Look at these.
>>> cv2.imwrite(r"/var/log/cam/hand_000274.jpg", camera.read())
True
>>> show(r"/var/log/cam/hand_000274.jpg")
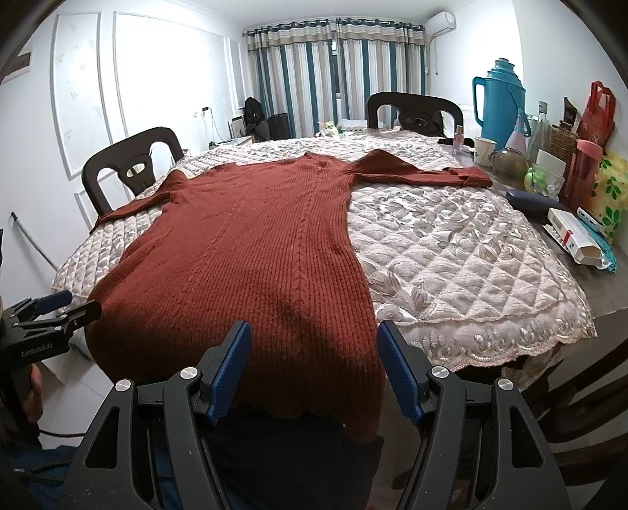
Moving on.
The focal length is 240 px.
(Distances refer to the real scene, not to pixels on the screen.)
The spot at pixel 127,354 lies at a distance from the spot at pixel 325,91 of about 4.65 m.
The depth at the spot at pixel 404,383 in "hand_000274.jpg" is 0.08 m.
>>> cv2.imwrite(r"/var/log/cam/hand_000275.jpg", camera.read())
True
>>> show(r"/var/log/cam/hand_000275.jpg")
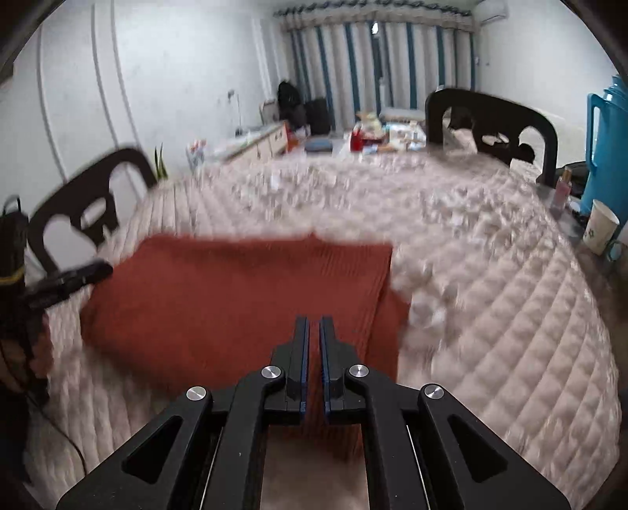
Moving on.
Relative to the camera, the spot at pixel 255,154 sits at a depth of 2.20 m.
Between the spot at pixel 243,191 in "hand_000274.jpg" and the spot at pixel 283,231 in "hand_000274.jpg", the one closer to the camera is the spot at pixel 283,231 in "hand_000274.jpg".
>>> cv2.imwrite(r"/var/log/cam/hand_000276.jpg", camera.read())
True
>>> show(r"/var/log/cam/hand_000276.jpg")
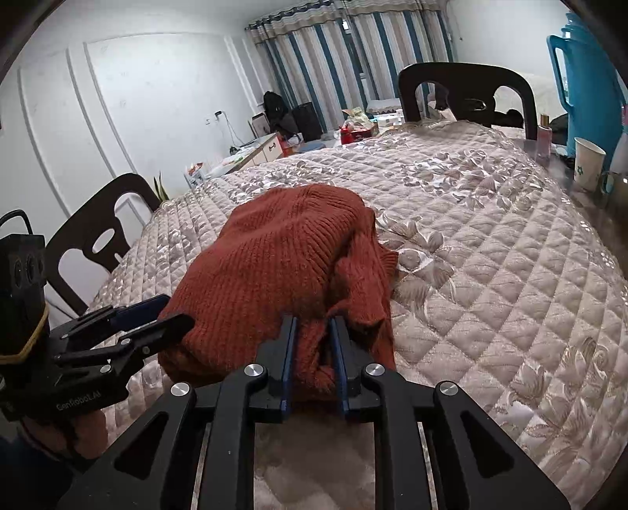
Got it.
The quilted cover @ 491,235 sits 0.19 m from the camera.
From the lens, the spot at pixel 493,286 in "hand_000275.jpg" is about 0.19 m away.
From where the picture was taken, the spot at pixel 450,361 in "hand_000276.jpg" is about 0.13 m away.
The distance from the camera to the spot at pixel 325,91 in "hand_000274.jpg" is 3.55 m.
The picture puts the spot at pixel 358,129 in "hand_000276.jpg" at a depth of 1.40 m.
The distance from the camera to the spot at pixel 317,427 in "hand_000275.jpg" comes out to 0.09 m.
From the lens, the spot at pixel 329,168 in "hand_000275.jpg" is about 0.45 m away.
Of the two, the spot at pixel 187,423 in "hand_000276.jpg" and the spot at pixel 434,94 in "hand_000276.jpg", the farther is the spot at pixel 434,94 in "hand_000276.jpg".
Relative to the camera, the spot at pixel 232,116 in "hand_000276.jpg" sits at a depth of 2.51 m.
